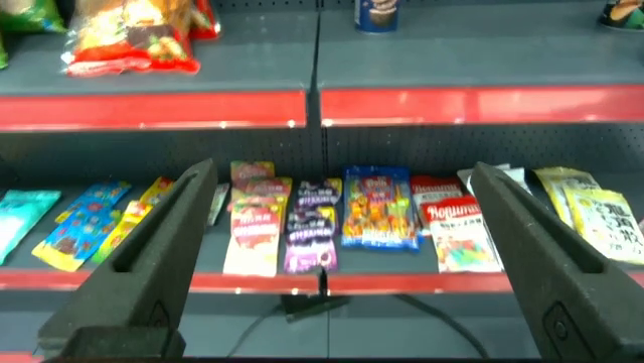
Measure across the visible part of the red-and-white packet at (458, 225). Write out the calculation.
Physical span ≈ 16.5 cm
Opposite edges: (450, 197), (471, 271)
Span in pixels = sqrt((471 - 450)^2 + (271 - 197)^2) = 77 px
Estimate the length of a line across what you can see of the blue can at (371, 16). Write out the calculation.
Physical span ≈ 6.4 cm
Opposite edges: (354, 16), (397, 16)
Span in pixels = 397 - 354 = 43 px
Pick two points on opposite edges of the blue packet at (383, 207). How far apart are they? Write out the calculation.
Physical span ≈ 14.8 cm
Opposite edges: (346, 206), (413, 209)
Span in pixels = sqrt((413 - 346)^2 + (209 - 206)^2) = 67 px
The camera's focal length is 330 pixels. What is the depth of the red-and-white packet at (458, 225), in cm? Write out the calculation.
Distance = focal length * physical span / span in pixels = 330 * 16.5 / 77 = 70.7 cm
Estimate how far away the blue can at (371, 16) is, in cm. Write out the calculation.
Distance = focal length * physical span / span in pixels = 330 * 6.4 / 43 = 49.1 cm
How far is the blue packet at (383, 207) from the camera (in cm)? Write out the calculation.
Distance = focal length * physical span / span in pixels = 330 * 14.8 / 67 = 72.9 cm
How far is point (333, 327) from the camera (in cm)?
96.0
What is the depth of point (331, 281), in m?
0.660
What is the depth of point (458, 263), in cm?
66.0
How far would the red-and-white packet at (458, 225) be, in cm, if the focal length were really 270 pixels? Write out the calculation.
Distance = focal length * physical span / span in pixels = 270 * 16.5 / 77 = 57.9 cm
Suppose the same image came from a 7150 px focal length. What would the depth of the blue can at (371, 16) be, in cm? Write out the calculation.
Distance = focal length * physical span / span in pixels = 7150 * 6.4 / 43 = 1064.2 cm
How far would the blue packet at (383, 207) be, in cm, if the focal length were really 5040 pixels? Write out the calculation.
Distance = focal length * physical span / span in pixels = 5040 * 14.8 / 67 = 1113.3 cm
